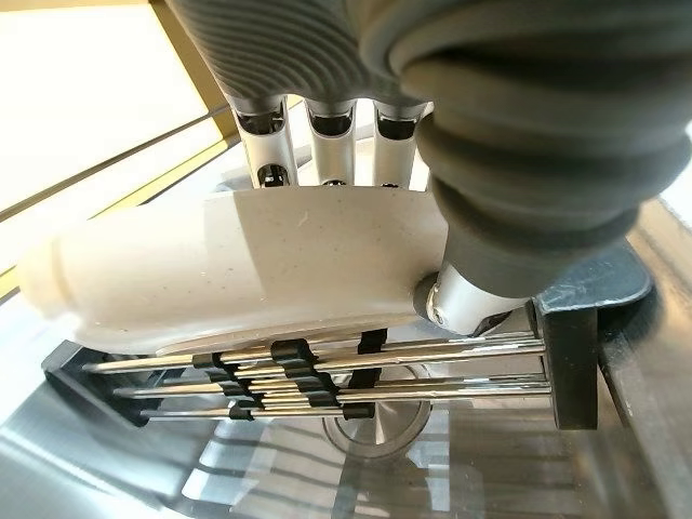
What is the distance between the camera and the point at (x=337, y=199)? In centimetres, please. 8.9 centimetres.
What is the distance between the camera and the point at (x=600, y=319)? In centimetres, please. 10.7 centimetres.
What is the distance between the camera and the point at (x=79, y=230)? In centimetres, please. 9.7 centimetres.
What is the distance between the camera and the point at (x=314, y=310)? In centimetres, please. 9.5 centimetres.
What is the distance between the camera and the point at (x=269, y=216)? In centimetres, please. 8.9 centimetres.
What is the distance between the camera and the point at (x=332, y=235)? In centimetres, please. 9.0 centimetres.
